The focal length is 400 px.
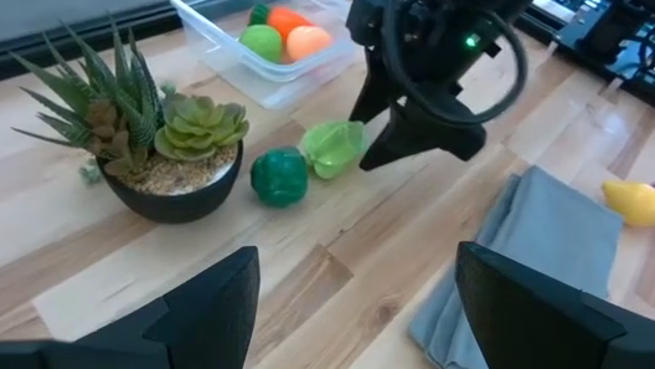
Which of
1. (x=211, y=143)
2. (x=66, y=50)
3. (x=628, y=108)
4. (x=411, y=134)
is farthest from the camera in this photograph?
(x=628, y=108)

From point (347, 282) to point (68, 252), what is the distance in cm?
20.8

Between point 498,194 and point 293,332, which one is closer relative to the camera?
point 293,332

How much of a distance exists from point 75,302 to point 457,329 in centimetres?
26.4

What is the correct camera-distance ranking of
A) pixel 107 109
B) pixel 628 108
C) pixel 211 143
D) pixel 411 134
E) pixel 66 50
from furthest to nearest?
pixel 628 108, pixel 66 50, pixel 411 134, pixel 211 143, pixel 107 109

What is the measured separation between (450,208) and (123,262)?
28.8cm

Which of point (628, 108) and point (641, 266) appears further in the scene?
point (628, 108)

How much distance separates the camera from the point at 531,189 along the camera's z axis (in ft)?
1.242

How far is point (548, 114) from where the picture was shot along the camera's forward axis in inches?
20.84

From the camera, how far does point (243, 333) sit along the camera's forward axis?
0.296 ft

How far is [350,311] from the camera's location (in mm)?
302

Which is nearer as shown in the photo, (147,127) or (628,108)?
(147,127)

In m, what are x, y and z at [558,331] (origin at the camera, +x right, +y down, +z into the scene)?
(0.038, 0.024, 0.066)

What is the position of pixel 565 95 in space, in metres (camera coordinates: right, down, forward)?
(0.334, -0.125, 0.570)

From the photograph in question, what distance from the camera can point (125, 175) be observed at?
0.862ft

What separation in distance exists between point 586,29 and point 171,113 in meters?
0.681

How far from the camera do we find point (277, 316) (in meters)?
0.287

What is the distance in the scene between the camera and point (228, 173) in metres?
0.288

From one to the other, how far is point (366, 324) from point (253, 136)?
0.680 ft

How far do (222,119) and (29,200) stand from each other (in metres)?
0.165

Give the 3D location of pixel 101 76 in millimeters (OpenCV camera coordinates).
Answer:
(-141, -67, 246)

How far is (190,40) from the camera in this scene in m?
0.439

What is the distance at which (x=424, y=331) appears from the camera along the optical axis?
11.65 inches
